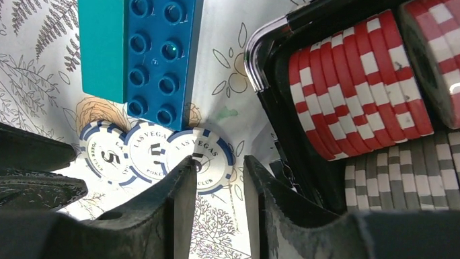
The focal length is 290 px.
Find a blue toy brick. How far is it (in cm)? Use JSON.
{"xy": [164, 17], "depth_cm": 12.2}
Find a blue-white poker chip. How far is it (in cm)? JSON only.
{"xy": [198, 142], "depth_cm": 15.1}
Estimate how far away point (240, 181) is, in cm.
15.9
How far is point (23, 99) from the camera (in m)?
0.187
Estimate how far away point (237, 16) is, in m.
0.126
